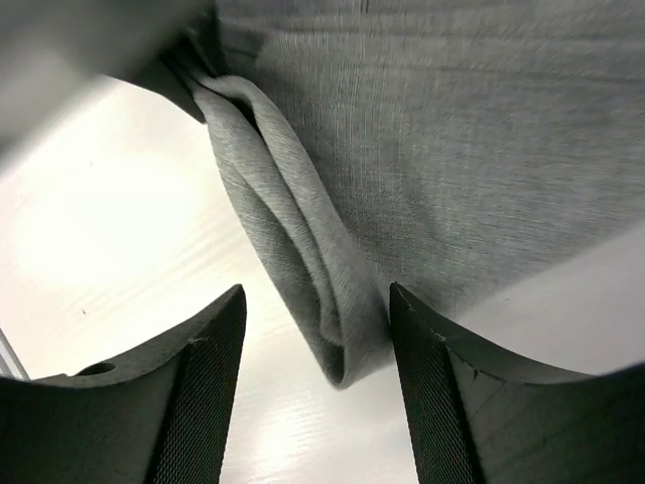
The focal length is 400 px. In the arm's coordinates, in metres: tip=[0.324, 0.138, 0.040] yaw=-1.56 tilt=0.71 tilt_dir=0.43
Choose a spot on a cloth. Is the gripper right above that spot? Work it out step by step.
Cloth: at (444, 148)
Going straight down, the gripper lands at: (317, 296)
Gap right in the image ~ 0.043 m
Gap up in the image ~ 0.055 m
Image right, in the arm's axes = (cos(yaw), sin(yaw)) = (cos(-1.56), sin(-1.56)) = (0.011, -1.000)
Image up, in the arm's axes = (-sin(yaw), cos(yaw)) = (1.000, 0.011)
Move = gap right * image right + gap up * image up = 0.043 * (0.011, -1.000) + 0.055 * (1.000, 0.011) = (0.055, -0.042) m
Goal = tip + move = (0.324, 0.138) + (0.055, -0.042) = (0.379, 0.096) m
Length of the move = sqrt(0.055**2 + (-0.042)**2) = 0.069 m
Lined up (within 0.02 m)? 0.069 >= 0.02, so no
